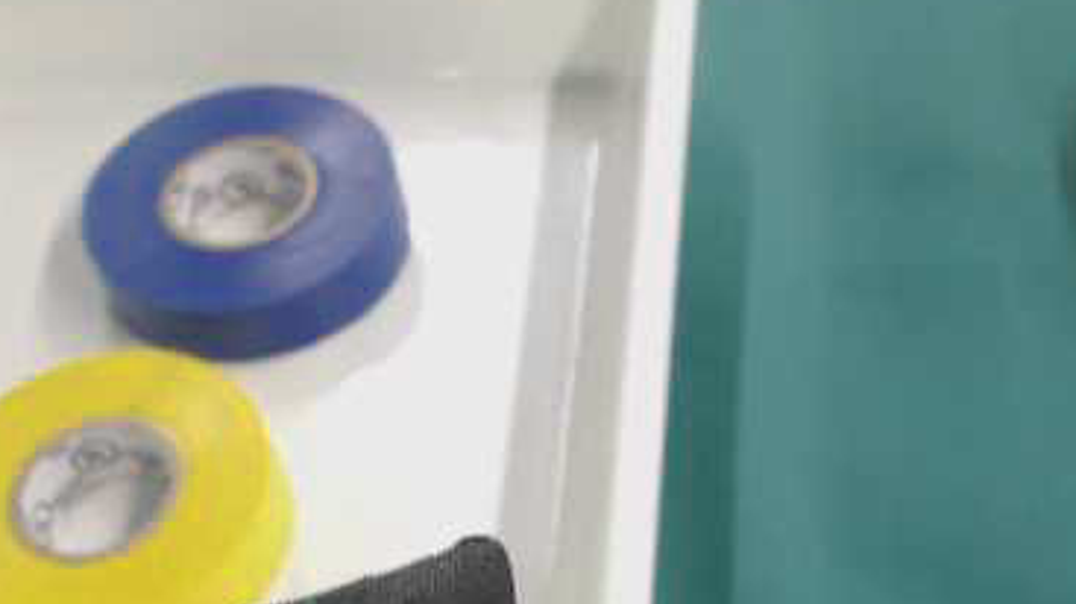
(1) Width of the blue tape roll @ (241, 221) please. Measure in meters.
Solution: ~0.072 meters
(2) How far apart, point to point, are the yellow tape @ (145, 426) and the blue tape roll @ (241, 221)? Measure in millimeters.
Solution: ~72 millimeters
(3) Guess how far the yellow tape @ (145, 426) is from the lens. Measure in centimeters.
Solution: ~41.2 centimeters
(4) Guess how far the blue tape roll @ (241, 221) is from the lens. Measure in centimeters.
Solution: ~46.0 centimeters
